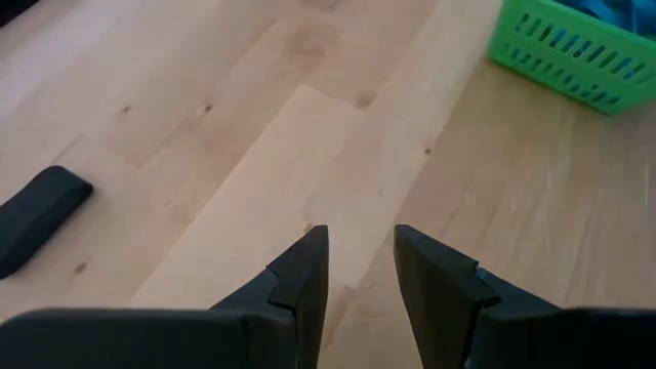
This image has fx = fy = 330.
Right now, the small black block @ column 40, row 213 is 16.5 centimeters from the gripper tips.
